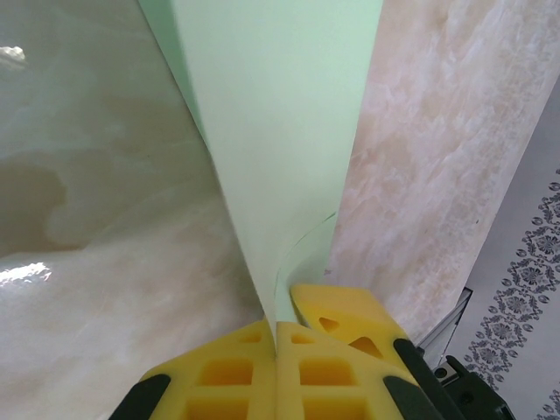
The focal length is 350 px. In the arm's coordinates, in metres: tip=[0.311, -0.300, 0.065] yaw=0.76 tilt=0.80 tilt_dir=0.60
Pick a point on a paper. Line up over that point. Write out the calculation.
Paper: pixel (280, 131)
Spot straight below the gripper: (178, 256)
Offset right in the image ≈ 0.050 m
Offset up in the image ≈ 0.034 m
Image right, in the arm's axes = (cos(yaw), sin(yaw)) = (cos(0.76), sin(0.76)) = (0.725, 0.689)
Image up, in the arm's axes = (-sin(yaw), cos(yaw)) = (-0.689, 0.725)
Move = offset right · image right + offset up · image up = 0.050 · (0.725, 0.689) + 0.034 · (-0.689, 0.725) = (0.013, 0.059) m
New position = tip + move = (0.311, -0.300) + (0.013, 0.059) = (0.324, -0.241) m
Distance to move = √(0.013² + 0.059²) = 0.060 m
Lined up to begin with (within 0.02 m)? 0.060 ≥ 0.02, so no
